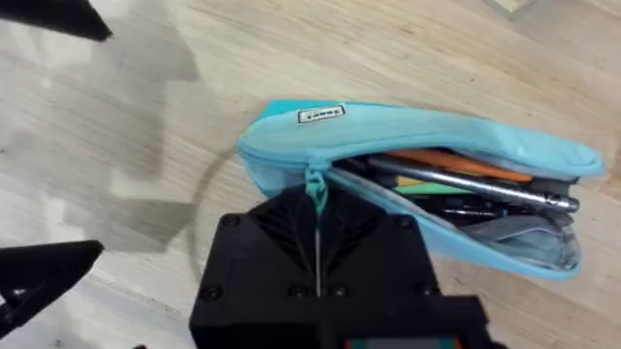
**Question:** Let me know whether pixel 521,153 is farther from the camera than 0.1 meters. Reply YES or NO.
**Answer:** YES

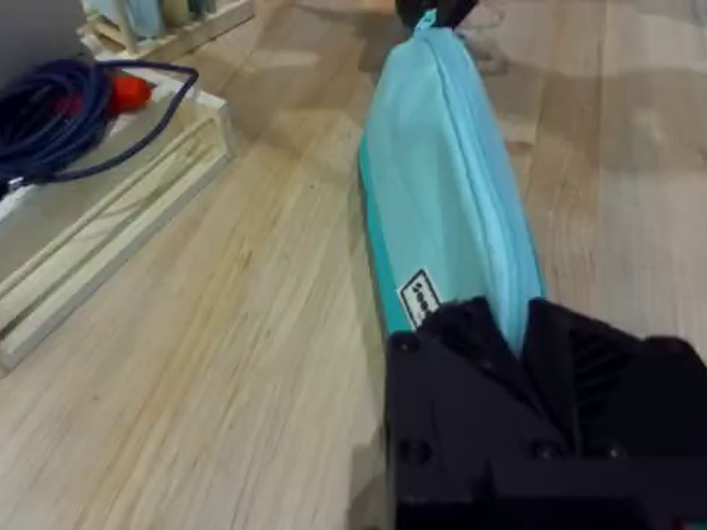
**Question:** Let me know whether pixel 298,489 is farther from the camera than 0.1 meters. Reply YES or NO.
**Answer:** YES

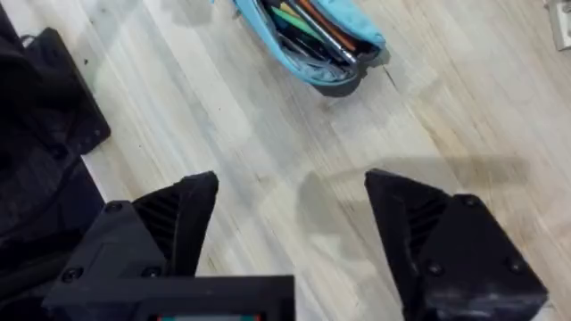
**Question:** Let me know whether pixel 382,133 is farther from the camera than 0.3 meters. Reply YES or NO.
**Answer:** YES

